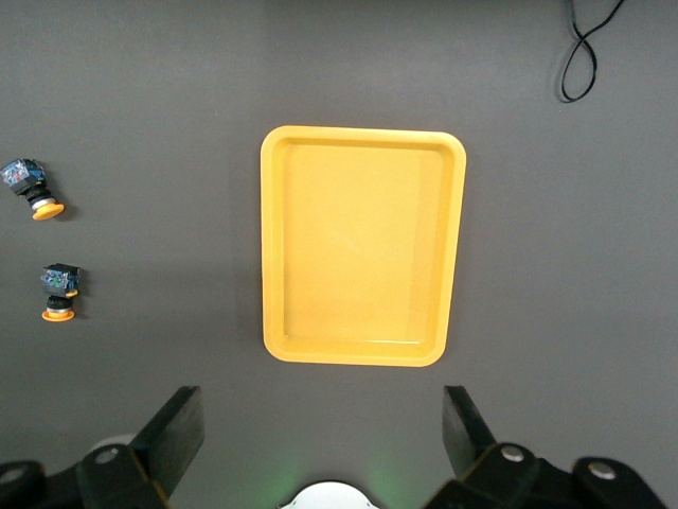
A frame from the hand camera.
<question>Depth comparison between the spot at <477, 353> and the spot at <108, 92>: which is farther?</question>
<answer>spot at <477, 353></answer>
<question>Depth comparison between the spot at <630, 388> and the spot at <613, 58>: which is farther?</question>
<answer>spot at <630, 388></answer>
<question>Depth comparison between the spot at <144, 397> and the spot at <126, 42>: which is farther?</question>
<answer>spot at <144, 397></answer>
<question>At what distance from the camera does the spot at <63, 186> appear (cm)? Just the number.</question>
<answer>57.5</answer>
